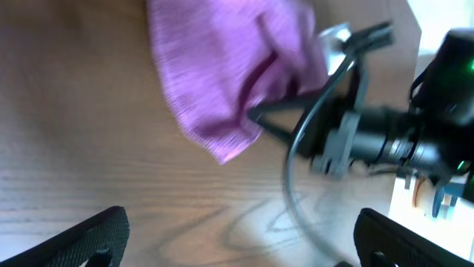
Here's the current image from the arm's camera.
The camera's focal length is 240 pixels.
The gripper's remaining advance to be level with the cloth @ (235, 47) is 8 inches.
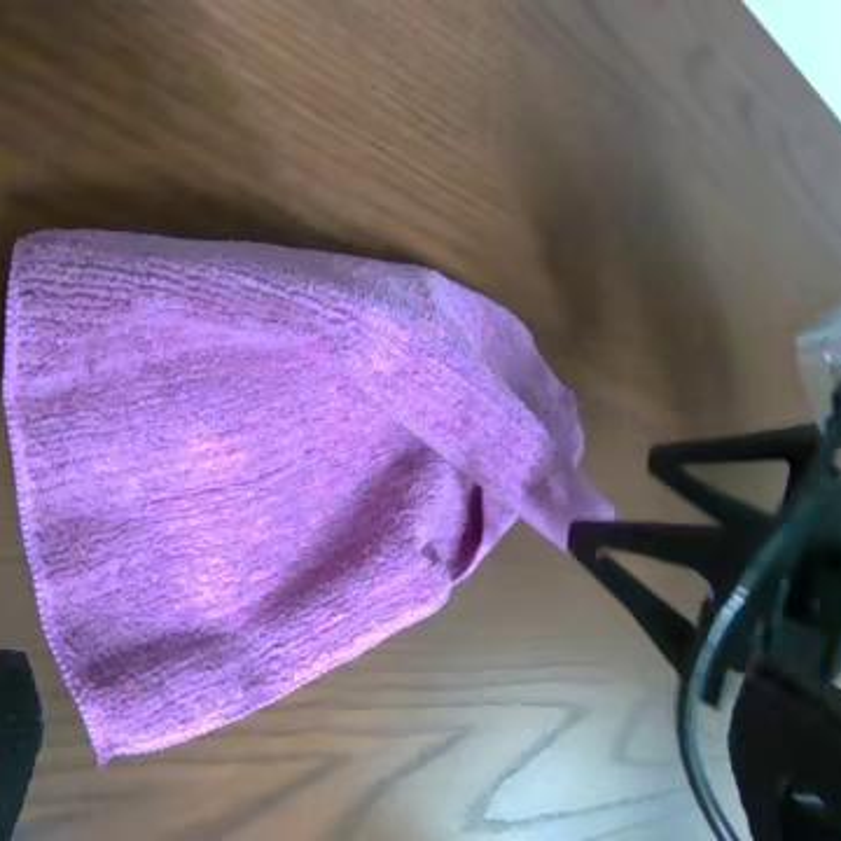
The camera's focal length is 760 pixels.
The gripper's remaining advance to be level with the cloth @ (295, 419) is 8 inches.
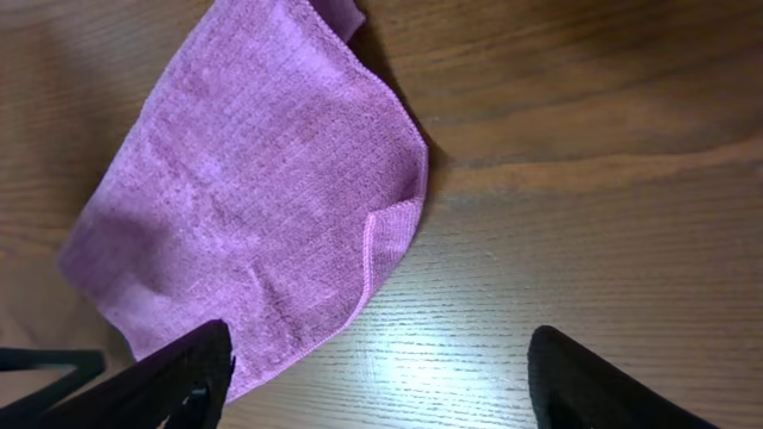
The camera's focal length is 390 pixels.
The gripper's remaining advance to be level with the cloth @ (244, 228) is 7 inches.
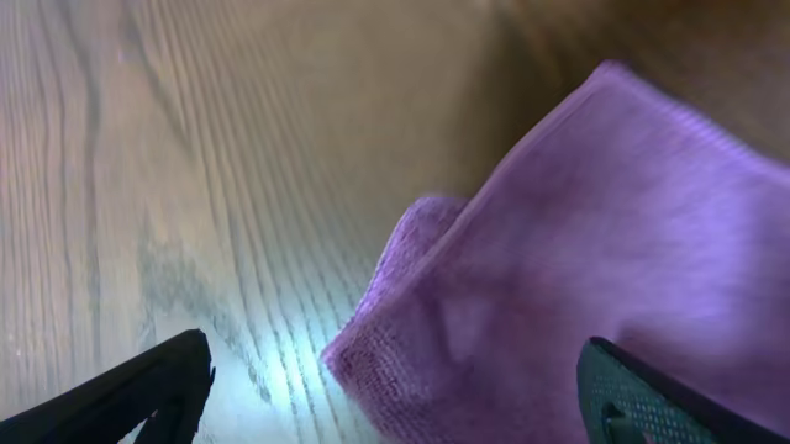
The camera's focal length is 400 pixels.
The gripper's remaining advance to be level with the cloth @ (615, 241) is 2 inches.
